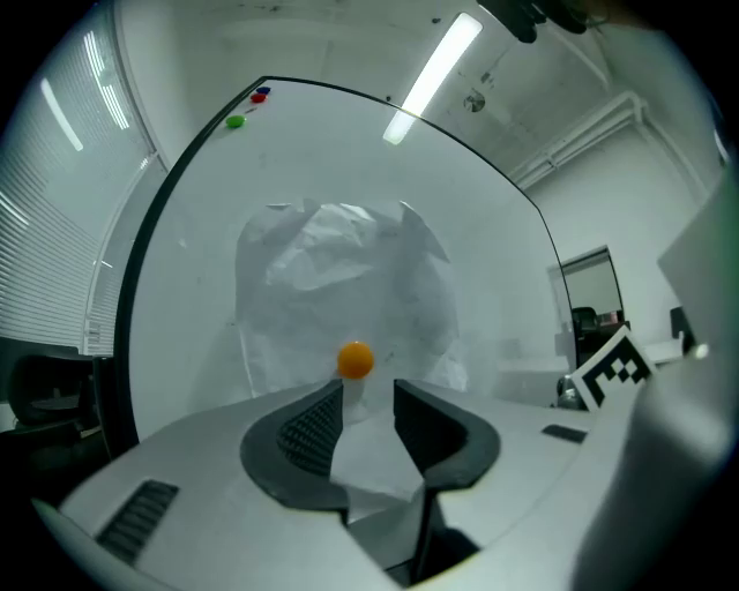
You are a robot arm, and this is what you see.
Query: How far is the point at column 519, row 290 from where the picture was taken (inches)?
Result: Somewhere near 10.8in.
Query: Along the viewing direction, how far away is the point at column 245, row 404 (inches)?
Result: Looks like 2.4in.
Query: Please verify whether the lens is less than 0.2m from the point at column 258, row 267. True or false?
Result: True.
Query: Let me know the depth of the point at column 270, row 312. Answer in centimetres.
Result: The point at column 270, row 312 sits about 11.7cm away.
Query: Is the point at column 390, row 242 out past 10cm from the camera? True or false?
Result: True.
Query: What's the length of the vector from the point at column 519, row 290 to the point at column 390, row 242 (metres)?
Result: approx 0.291m
